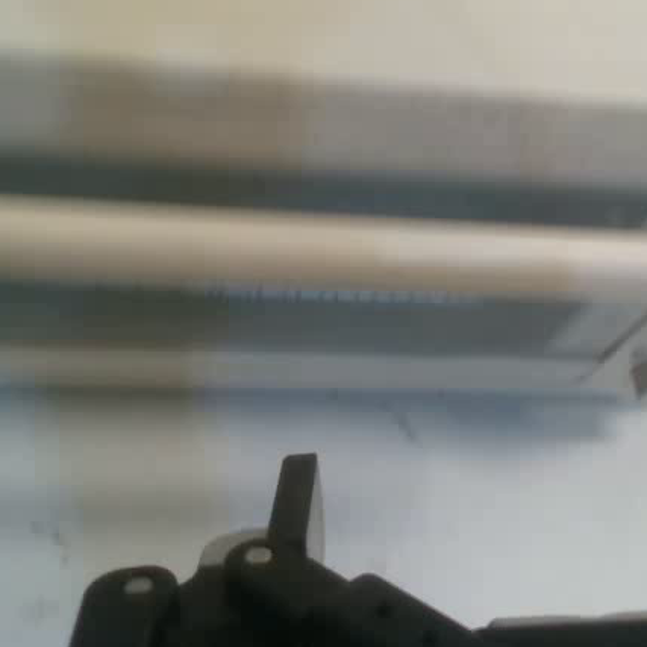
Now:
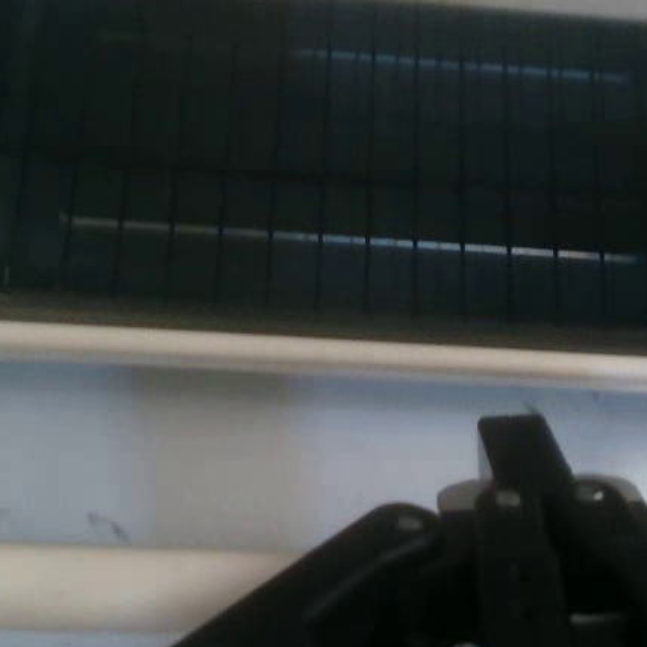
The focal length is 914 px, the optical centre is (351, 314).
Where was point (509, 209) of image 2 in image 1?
hidden
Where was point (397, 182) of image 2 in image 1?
hidden
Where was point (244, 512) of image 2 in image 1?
[158, 520]
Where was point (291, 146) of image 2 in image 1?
hidden
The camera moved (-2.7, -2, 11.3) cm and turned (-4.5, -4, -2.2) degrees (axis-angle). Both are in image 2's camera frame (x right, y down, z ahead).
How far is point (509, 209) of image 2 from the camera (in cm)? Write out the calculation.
Same point in image 1: hidden, so can't triangulate
Estimated depth ~ 46.5 cm
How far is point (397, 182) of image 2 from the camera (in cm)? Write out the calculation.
Same point in image 1: hidden, so can't triangulate
Estimated depth ~ 46.2 cm
